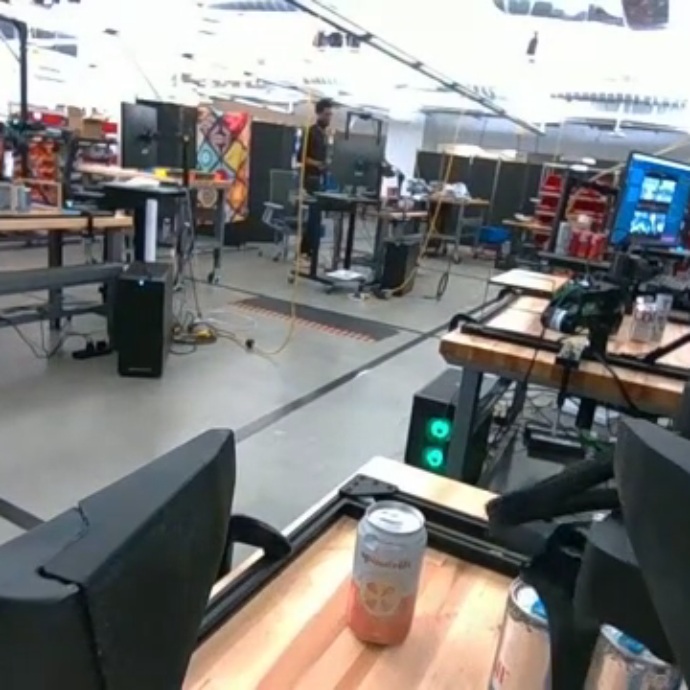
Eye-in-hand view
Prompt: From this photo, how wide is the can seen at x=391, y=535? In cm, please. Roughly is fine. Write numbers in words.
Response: six centimetres

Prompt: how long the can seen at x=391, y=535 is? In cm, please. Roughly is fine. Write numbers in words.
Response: thirteen centimetres

